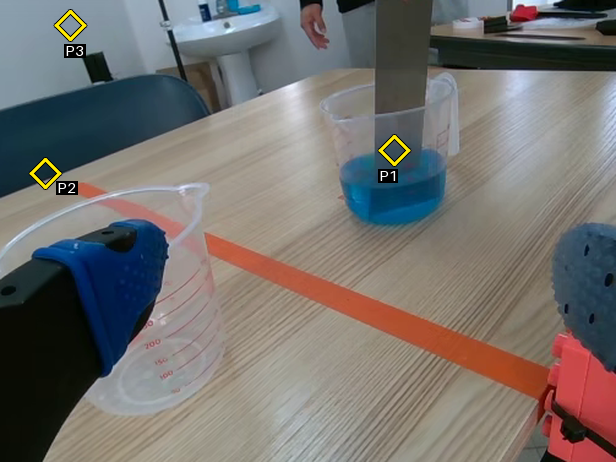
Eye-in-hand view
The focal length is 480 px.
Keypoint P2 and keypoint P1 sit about 52.4 centimeters from each other.
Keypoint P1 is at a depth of 32.7 centimeters.
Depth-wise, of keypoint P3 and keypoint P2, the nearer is keypoint P2.
